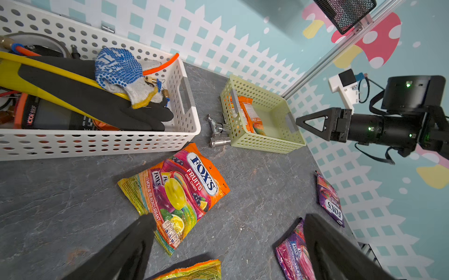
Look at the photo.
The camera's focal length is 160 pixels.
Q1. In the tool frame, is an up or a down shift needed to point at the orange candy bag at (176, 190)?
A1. down

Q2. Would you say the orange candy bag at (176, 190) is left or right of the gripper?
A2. left

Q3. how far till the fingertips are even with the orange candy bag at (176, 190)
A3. 14.9 centimeters

